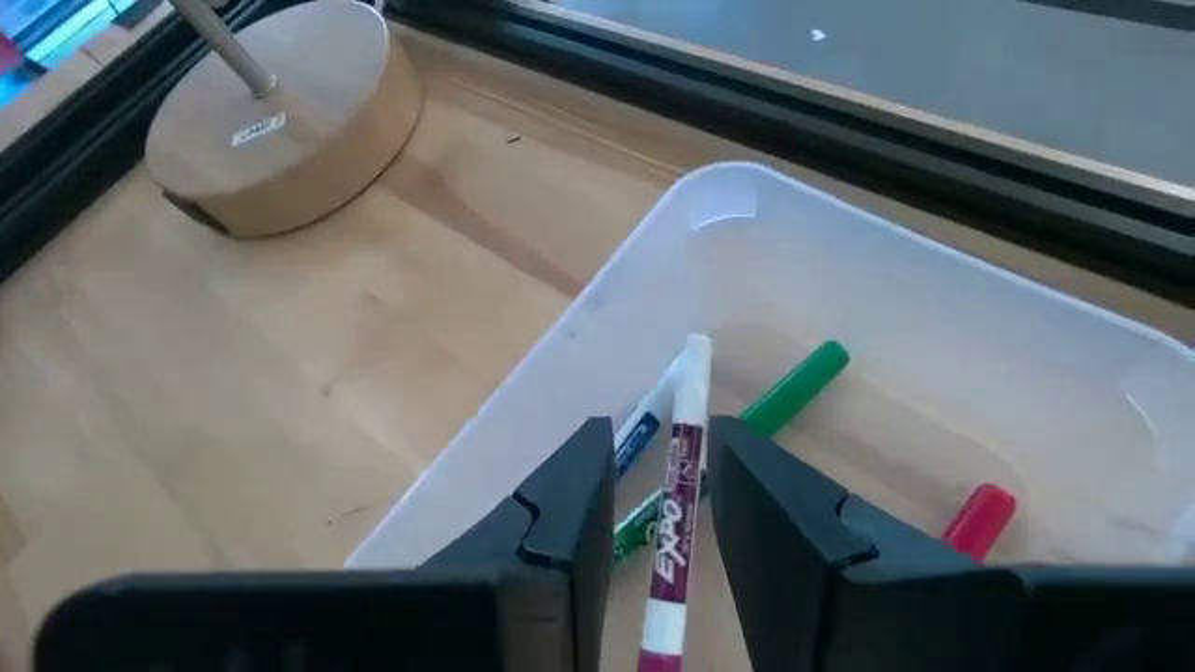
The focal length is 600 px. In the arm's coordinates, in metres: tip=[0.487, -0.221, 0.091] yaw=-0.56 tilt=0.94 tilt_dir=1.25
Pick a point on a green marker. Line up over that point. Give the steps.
Green marker: at (773, 409)
Spot straight below the gripper: (736, 540)
Offset right in the picture: about 0.017 m
Offset up in the picture: about 0.034 m
Picture right, in the arm's axes = (cos(yaw), sin(yaw)) = (cos(-0.56), sin(-0.56)) = (0.847, -0.531)
Picture up, in the arm's axes = (-sin(yaw), cos(yaw)) = (0.531, 0.847)
Move = offset right * picture right + offset up * picture up = 0.017 * (0.847, -0.531) + 0.034 * (0.531, 0.847) = (0.032, 0.020) m
Target = tip + move = (0.487, -0.221) + (0.032, 0.020) = (0.519, -0.201) m
Length of the move = sqrt(0.032^2 + 0.020^2) = 0.038 m
Lined up to begin with (within 0.02 m)? 0.038 >= 0.02, so no
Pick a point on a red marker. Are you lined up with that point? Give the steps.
Red marker: at (977, 525)
Spot straight below the gripper: (736, 540)
Offset right in the picture: about 0.064 m
Offset up in the picture: about -0.001 m
Picture right, in the arm's axes = (cos(yaw), sin(yaw)) = (cos(-0.56), sin(-0.56)) = (0.847, -0.531)
Picture up, in the arm's axes = (-sin(yaw), cos(yaw)) = (0.531, 0.847)
Move = offset right * picture right + offset up * picture up = 0.064 * (0.847, -0.531) + (-0.001) * (0.531, 0.847) = (0.054, -0.035) m
Target = tip + move = (0.487, -0.221) + (0.054, -0.035) = (0.541, -0.256) m
Length of the move = sqrt(0.054^2 + (-0.035)^2) = 0.064 m
Lined up (within 0.02 m)? 0.064 >= 0.02, so no
